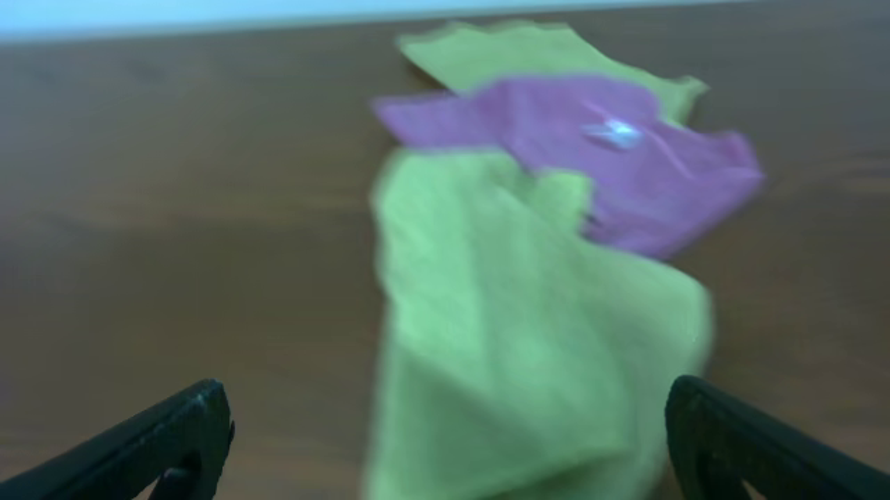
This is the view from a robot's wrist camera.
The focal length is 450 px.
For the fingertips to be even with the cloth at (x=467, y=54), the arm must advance 404mm.
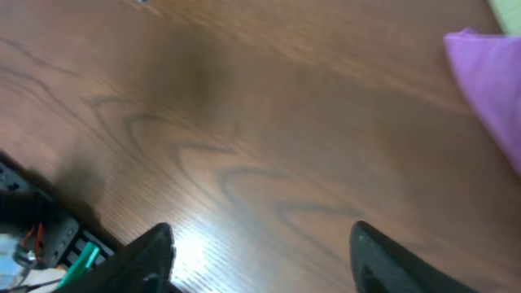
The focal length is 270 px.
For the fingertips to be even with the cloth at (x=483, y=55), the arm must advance 289mm.
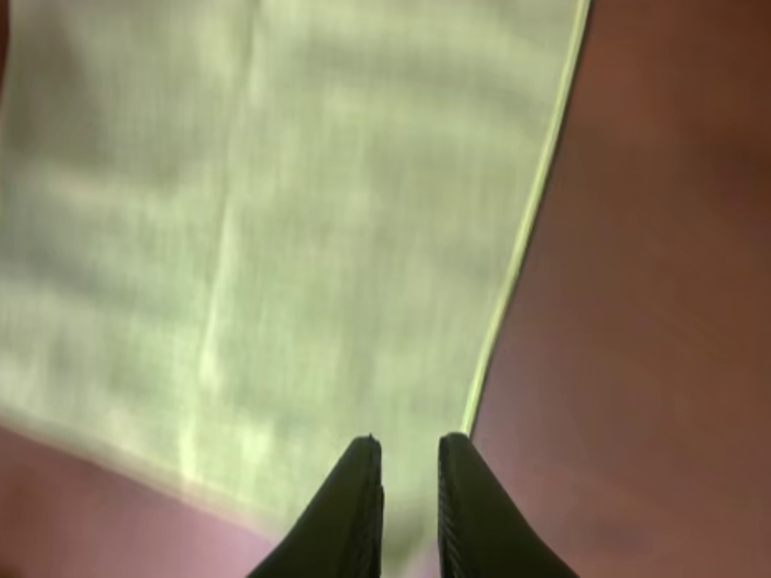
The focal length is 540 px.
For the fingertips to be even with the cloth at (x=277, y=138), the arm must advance 205mm.
